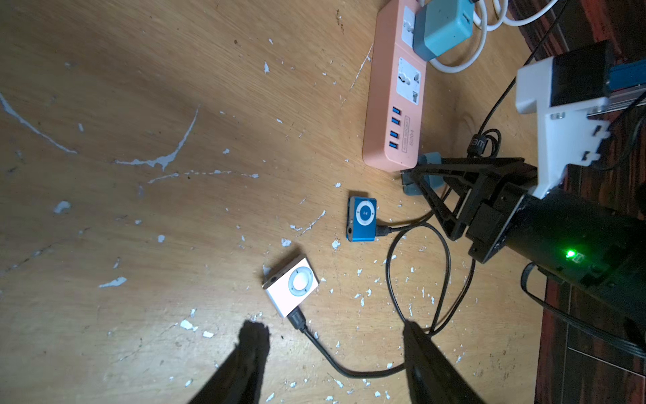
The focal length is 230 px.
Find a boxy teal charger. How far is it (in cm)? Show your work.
Position in the image: (443, 29)
Edge pixels: (413, 30), (472, 30)
Apparent size = 472 - 413 = 59 px
Physical size ~ 5.3 cm
Depth = focal length * physical size / apparent size = 230 * 5.3 / 59 = 20.7 cm
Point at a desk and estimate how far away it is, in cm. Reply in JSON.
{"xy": [139, 104], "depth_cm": 13.8}
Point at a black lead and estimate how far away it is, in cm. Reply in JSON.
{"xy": [347, 372], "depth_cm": 22.6}
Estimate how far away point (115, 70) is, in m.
0.132
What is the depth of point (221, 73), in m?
0.161
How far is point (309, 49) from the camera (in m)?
0.198
